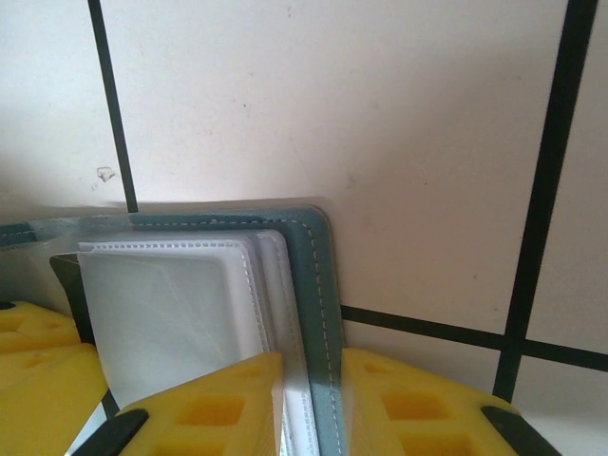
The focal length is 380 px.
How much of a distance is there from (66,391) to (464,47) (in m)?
0.126

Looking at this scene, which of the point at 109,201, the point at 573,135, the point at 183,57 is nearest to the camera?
the point at 573,135

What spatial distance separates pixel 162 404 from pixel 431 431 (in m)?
0.045

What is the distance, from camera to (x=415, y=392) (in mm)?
69

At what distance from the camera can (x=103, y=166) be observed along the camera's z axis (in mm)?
106

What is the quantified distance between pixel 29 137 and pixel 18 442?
84 mm

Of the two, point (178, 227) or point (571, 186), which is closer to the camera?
point (571, 186)

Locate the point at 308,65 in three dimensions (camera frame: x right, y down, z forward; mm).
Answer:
(1, -33, 75)

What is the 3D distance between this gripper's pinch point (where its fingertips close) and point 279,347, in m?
0.010

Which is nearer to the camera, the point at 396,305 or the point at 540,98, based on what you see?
the point at 540,98

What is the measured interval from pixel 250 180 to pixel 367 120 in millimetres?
31

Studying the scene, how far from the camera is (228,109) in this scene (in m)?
0.085

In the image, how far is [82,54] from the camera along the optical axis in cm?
9.5

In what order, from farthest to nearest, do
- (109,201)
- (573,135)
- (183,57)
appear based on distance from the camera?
(109,201)
(183,57)
(573,135)

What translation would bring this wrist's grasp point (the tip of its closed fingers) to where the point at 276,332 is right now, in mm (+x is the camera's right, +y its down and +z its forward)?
(-9, -9, 0)

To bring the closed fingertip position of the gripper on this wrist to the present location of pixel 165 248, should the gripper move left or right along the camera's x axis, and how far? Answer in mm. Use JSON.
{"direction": "left", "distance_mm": 38}

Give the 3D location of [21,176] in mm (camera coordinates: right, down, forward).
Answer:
(-92, -18, 122)

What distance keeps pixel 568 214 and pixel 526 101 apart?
0.021 metres

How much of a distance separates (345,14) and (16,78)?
0.099m

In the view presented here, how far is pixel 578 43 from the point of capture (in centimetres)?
5.8

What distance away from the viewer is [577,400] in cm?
7.6

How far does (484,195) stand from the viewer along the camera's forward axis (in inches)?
2.76

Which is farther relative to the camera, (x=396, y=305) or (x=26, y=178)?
(x=26, y=178)

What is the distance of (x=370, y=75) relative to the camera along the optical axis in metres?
0.071

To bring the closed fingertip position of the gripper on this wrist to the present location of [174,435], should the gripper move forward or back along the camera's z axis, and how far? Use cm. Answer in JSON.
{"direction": "back", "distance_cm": 3.6}

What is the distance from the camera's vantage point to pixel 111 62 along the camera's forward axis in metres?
0.093

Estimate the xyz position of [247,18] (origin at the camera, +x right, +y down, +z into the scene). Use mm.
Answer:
(-11, -44, 76)
